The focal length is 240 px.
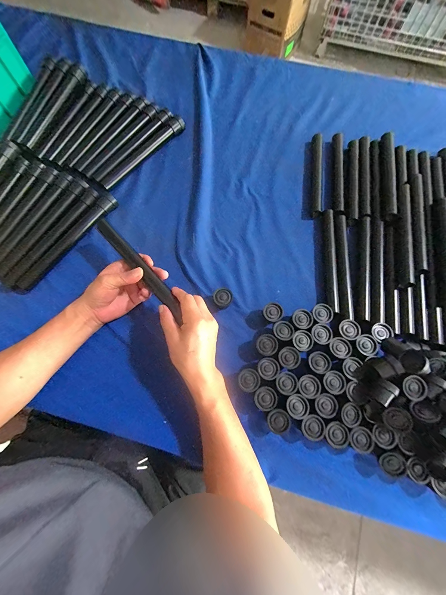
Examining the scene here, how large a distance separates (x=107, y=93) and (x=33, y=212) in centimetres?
35.5

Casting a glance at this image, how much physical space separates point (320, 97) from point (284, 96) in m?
0.093

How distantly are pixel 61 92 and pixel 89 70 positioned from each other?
102 mm

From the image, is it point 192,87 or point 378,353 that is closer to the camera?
point 378,353

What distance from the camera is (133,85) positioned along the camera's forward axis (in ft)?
1.945

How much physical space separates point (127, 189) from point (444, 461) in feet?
2.363

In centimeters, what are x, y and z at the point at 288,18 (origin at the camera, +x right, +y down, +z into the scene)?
(36.8, -156.9, 132.1)

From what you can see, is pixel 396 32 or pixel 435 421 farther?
pixel 396 32

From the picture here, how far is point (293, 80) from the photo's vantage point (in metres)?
0.629

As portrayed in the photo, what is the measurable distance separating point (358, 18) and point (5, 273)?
7.289ft

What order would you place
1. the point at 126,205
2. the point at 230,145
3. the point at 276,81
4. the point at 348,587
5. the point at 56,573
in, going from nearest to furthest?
the point at 56,573
the point at 126,205
the point at 230,145
the point at 276,81
the point at 348,587

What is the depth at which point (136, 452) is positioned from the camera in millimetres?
426

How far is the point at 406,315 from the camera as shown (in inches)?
16.49

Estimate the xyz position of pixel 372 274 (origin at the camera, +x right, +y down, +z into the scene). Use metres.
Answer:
(0.285, -0.043, 0.448)

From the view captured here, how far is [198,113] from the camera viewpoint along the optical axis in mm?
594

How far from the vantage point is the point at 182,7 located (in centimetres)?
173.7

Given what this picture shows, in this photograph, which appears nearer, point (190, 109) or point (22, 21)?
point (190, 109)

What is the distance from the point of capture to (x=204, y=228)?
0.490m

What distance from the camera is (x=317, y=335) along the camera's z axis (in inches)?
15.89

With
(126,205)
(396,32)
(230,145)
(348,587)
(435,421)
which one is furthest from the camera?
(396,32)

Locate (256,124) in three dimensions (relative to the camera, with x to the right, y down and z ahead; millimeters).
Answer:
(83, -431, 586)

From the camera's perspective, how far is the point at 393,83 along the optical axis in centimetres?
64.5

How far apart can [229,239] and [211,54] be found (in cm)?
59.1
